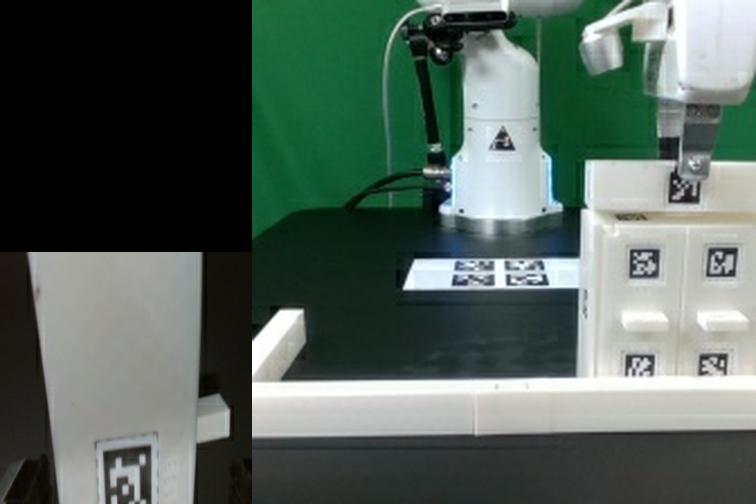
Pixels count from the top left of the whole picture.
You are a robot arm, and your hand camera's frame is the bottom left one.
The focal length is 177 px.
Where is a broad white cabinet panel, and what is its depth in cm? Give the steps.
Position in the image: (118, 353)
Endpoints: (45, 377), (198, 377)
Size in the image = 198 − 45 = 153 px
Real size ≈ 5.8 cm
Distance = focal length × real size / size in the image = 177 × 5.8 / 153 = 6.7 cm
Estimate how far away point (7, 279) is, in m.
0.22
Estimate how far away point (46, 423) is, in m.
0.26
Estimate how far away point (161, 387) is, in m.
0.07
